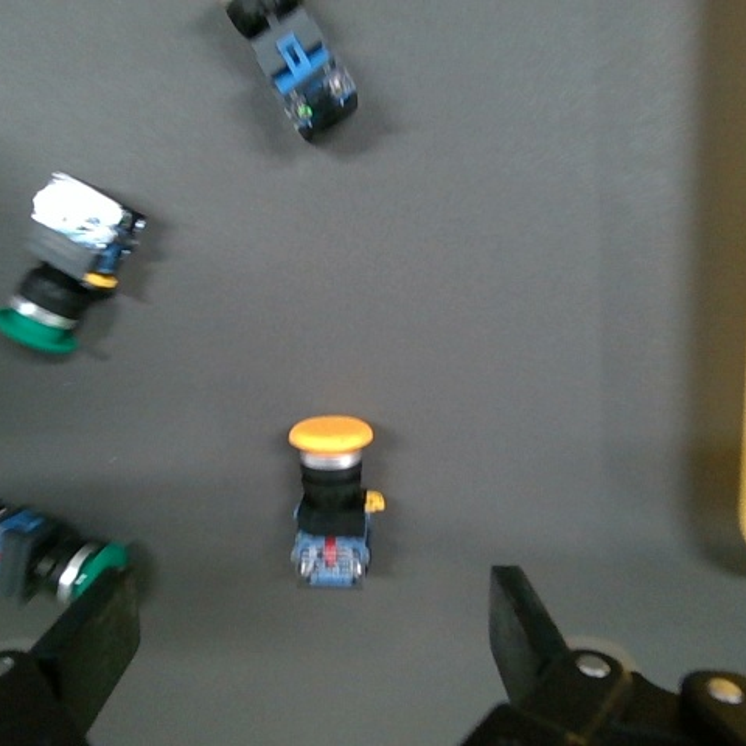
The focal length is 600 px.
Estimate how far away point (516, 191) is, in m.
0.276
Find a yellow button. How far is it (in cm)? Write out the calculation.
Pixel: (328, 435)
Endpoints: (289, 435), (372, 435)
Size in the image = 372 - 289 = 83 px
True size ~ 3.8 cm
Distance = focal length * true size / size in the image = 600 * 3.8 / 83 = 27.5 cm
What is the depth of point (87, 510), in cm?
31.5
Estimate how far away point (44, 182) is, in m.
0.290
